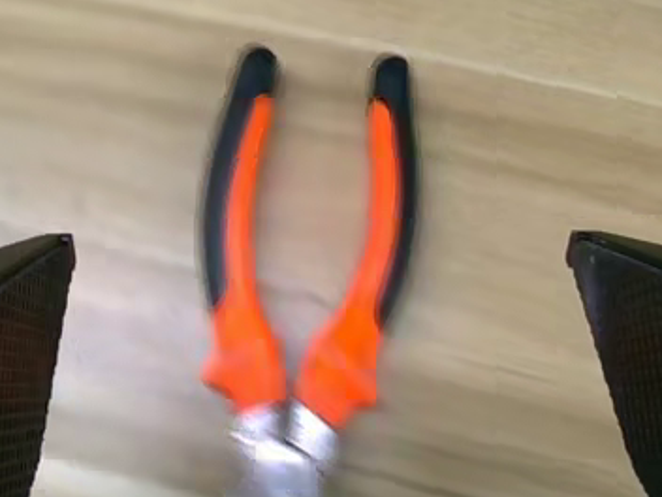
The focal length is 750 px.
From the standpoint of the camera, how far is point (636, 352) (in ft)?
0.305

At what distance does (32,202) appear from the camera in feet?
0.691

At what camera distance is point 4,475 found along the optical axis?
0.074 metres

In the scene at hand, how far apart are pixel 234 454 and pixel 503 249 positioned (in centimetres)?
9.5

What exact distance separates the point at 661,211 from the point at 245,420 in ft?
0.449

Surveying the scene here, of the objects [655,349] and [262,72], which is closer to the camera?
[655,349]

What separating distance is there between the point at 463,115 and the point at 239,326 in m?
0.096

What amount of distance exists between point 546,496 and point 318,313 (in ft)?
0.245

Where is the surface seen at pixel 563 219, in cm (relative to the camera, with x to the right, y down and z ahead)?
(6.7, -0.9, 22.6)

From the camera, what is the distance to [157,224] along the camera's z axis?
0.212 metres

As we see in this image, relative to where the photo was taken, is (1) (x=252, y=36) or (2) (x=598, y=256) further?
(1) (x=252, y=36)

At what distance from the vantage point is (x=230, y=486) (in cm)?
19.4

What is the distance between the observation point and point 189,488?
19.4 cm

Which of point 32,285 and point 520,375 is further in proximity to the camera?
point 520,375

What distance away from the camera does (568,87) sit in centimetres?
23.8

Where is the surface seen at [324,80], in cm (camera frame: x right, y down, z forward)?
(-0.2, -5.3, 23.0)

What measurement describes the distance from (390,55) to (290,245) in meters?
0.066

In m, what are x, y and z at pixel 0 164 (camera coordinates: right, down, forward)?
(-0.099, -0.025, 0.212)

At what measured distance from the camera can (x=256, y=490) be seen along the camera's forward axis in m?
0.187

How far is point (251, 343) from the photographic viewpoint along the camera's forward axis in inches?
7.61
